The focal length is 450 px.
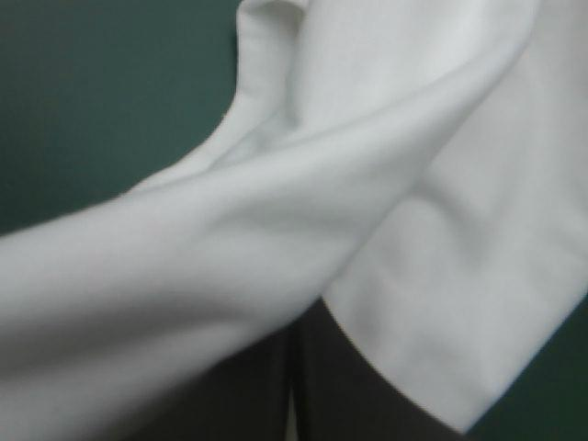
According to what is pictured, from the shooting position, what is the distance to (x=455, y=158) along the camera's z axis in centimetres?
14.2

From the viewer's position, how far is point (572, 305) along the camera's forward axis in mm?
140

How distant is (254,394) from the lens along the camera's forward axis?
70 millimetres

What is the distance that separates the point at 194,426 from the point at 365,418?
23 millimetres

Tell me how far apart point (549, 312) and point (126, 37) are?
0.473ft

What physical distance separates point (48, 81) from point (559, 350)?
165mm

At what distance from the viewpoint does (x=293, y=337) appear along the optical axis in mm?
97

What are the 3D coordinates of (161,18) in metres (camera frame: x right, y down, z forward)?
(-0.034, -0.048, 0.122)

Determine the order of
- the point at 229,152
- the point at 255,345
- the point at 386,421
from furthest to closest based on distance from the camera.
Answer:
the point at 229,152
the point at 255,345
the point at 386,421

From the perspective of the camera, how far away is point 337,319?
0.409ft

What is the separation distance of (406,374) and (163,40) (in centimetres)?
11.2

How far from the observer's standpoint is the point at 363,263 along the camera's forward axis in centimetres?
13.0

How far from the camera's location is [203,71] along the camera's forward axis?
12.4 cm

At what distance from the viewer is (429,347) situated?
127 millimetres

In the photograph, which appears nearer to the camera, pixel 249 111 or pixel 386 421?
pixel 386 421

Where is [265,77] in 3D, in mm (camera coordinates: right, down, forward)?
(-7, -34, 128)

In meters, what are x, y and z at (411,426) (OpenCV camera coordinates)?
(0.016, 0.030, 0.061)

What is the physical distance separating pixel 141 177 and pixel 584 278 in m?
0.135

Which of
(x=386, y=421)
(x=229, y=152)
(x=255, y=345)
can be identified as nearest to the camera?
(x=386, y=421)

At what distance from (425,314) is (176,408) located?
0.083 m

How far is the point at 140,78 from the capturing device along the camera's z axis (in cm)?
12.0

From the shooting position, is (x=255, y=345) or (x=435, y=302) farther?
(x=435, y=302)
